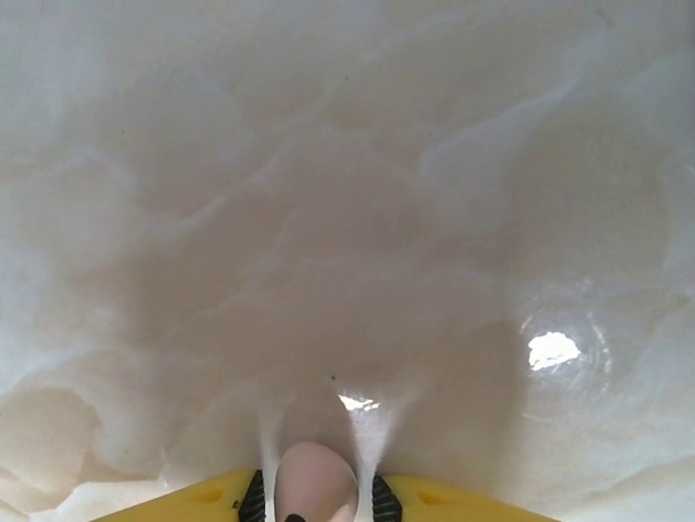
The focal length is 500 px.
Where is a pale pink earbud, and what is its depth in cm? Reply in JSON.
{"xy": [311, 503], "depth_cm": 8.1}
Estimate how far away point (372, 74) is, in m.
0.062
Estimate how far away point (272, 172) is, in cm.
6.8
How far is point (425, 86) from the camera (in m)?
0.062
